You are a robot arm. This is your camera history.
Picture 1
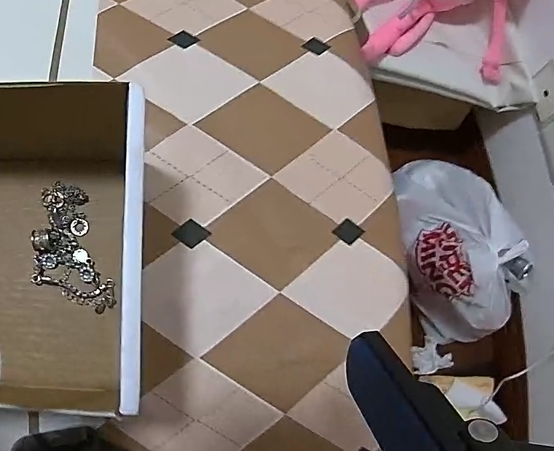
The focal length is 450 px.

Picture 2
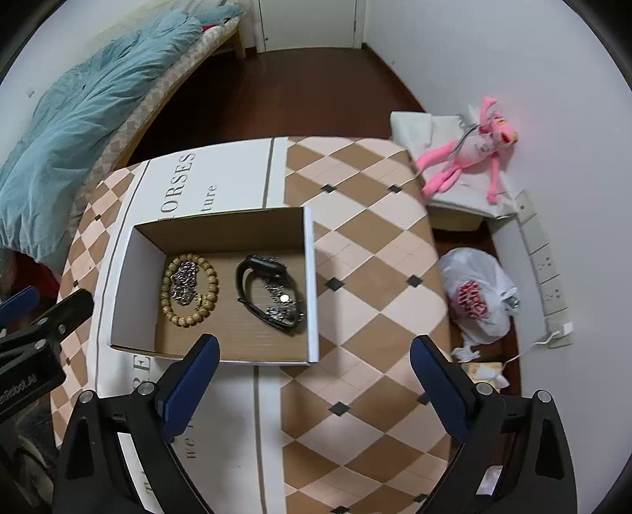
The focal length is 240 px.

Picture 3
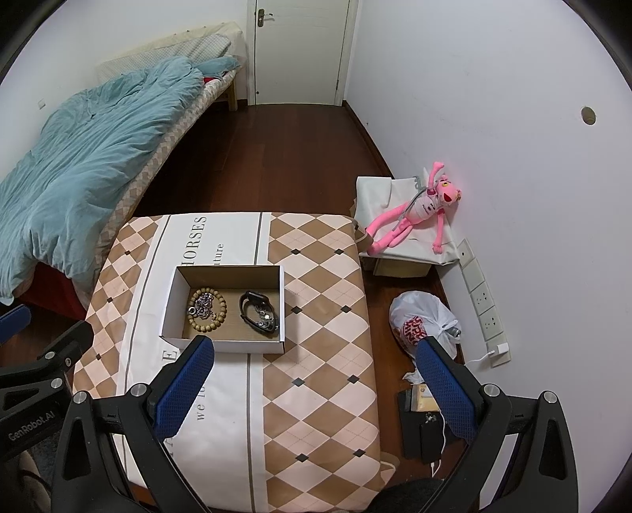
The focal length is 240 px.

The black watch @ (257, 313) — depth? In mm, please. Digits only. 388
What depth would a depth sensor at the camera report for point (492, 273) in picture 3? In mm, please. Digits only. 598
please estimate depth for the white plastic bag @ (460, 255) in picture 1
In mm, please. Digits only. 559
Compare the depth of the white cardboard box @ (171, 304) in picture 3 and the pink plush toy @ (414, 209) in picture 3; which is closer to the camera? white cardboard box
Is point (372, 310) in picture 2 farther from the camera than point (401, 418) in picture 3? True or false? False.
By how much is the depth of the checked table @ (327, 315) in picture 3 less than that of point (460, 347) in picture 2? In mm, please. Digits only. 206
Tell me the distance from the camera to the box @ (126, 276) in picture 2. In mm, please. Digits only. 181
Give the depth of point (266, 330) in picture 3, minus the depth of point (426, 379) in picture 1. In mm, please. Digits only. -292
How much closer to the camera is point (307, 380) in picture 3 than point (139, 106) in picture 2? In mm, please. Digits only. 108
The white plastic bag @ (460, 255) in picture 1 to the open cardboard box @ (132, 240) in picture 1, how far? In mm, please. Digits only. 512
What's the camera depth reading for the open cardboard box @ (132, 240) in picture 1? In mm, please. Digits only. 137
